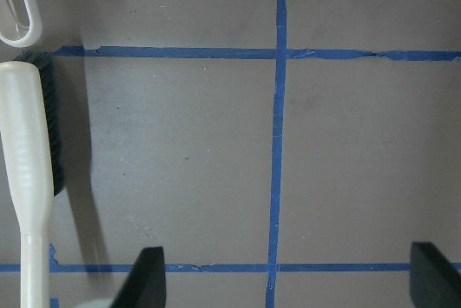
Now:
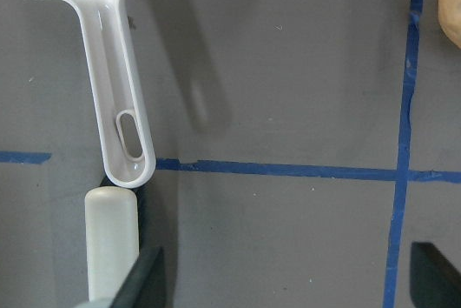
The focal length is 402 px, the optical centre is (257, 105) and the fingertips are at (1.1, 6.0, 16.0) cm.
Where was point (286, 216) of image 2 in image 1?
[183, 94]
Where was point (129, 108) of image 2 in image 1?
out of view
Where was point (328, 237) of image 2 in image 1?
[221, 112]
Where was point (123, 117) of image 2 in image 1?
out of view
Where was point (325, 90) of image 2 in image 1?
out of view
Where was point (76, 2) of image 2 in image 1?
out of view
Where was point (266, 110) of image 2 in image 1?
out of view
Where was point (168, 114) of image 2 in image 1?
[70, 4]
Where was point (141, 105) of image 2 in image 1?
out of view
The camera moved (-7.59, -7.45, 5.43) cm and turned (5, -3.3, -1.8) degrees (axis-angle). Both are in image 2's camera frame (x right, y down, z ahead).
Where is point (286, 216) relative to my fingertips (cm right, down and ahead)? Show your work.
In image 1: (183, 94)
Lens distortion: small
Without the rotation = (183, 94) rotated by (-5, 3.3, 1.8) degrees = (206, 127)
Shift in y = 127 - 216 = -89 px
Pixels from centre = 127 - 105 = 22 px
Depth = (focal length × move down - pixels from centre × move ahead) / shift = (402 × (-7.45) - 22 × 5.43) / (-89) = (-2994.9 - 119.46) / (-89) = -3114.36 / (-89) = 35.0 cm
Right of the camera = (x - centre x) × depth / focal length = (286 - 257) × 35.0 / 402 = 2.5 cm
Down from the camera = (y - centre y) × depth / focal length = (216 - 105) × 35.0 / 402 = 9.7 cm
From the fingertips = (right, down, depth) - fingertips = (2.5, 9.7, 35.0) - (1.1, 6.0, 16.0) = (1.4, 3.7, 19.0) cm
Between the fingers? no
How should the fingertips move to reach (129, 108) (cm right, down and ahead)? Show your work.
In image 1: out of view, so can't triangulate
Depth ≈ 26.6 cm
Right of the camera = (x - centre x) × depth / focal length = (129 - 257) × 26.6 / 402 = -8.5 cm
Down from the camera = (y - centre y) × depth / focal length = (108 - 105) × 26.6 / 402 = 0.2 cm
From the fingertips = (right, down, depth) - fingertips = (-8.5, 0.2, 26.6) - (1.1, 6.0, 16.0) = (-9.6, -5.8, 10.6) cm
Between the fingers? no
